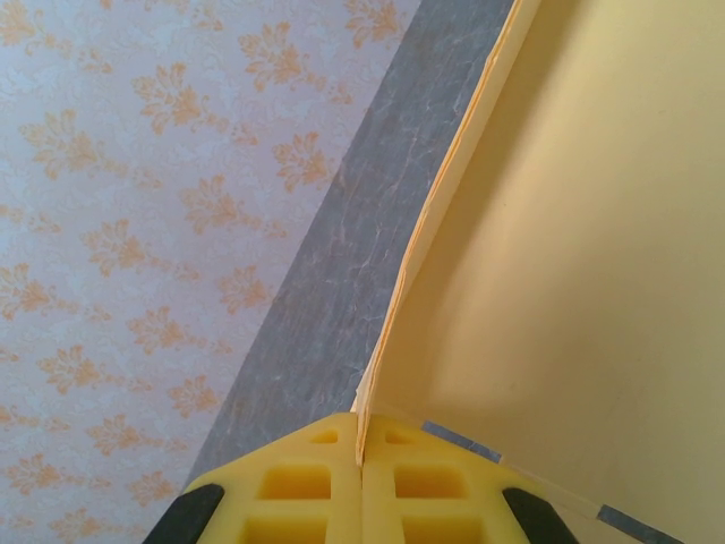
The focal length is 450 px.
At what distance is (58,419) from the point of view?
1.521ft

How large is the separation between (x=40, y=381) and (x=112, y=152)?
24.6 cm

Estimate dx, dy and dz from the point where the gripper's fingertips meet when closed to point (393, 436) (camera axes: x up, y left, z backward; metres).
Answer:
(0.005, -0.005, 0.013)

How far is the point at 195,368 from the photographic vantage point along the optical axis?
48.2 centimetres

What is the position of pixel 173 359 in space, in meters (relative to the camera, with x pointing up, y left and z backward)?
(-0.092, 0.194, -0.471)

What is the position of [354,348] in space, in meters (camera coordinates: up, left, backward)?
(-0.050, 0.002, -0.293)

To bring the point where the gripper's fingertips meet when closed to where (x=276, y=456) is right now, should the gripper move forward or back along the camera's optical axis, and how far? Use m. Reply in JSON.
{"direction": "back", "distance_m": 0.021}

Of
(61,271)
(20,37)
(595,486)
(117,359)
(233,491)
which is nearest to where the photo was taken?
(233,491)

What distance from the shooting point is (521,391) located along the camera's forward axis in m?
0.099

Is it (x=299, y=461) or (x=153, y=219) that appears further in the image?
(x=153, y=219)

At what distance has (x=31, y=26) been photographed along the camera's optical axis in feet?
1.075

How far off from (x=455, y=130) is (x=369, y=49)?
0.574 feet

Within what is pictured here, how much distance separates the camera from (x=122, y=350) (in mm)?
451

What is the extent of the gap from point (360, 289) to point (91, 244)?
0.262m

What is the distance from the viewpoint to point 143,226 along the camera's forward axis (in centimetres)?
40.7

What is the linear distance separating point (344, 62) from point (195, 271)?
24.1 cm

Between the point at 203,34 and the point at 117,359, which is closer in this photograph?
the point at 203,34

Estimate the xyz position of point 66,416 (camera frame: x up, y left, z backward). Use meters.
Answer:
(-0.151, 0.306, -0.465)

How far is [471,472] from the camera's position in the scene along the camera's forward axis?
68 mm

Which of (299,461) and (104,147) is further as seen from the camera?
(104,147)

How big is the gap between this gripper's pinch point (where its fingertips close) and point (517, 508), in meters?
0.041

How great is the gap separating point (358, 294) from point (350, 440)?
0.234m

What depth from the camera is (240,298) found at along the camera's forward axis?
1.517ft

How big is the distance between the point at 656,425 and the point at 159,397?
19.35 inches

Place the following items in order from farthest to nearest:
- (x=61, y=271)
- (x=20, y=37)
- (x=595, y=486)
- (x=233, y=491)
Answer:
(x=61, y=271), (x=20, y=37), (x=595, y=486), (x=233, y=491)

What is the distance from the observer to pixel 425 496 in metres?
0.072

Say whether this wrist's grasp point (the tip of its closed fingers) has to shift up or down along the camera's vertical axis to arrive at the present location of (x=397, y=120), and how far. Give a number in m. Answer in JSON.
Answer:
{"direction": "up", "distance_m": 0.155}
